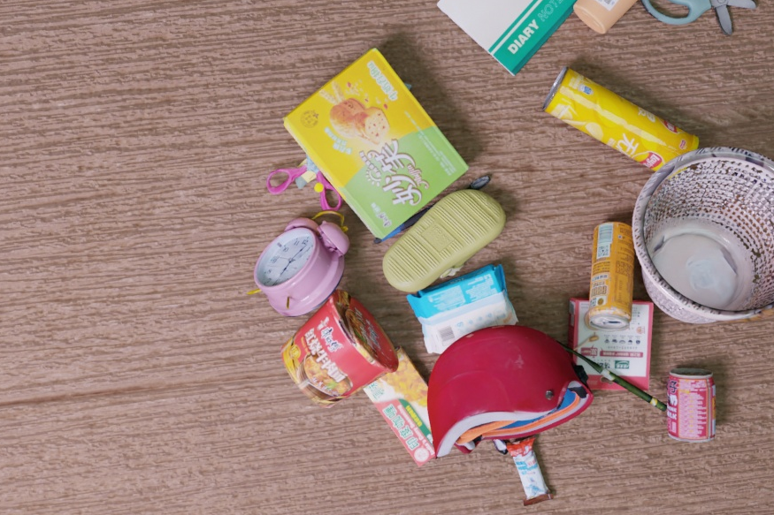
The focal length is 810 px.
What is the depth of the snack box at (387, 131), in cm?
109.7
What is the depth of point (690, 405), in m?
1.127
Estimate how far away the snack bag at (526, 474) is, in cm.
116.8
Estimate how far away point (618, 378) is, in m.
1.125
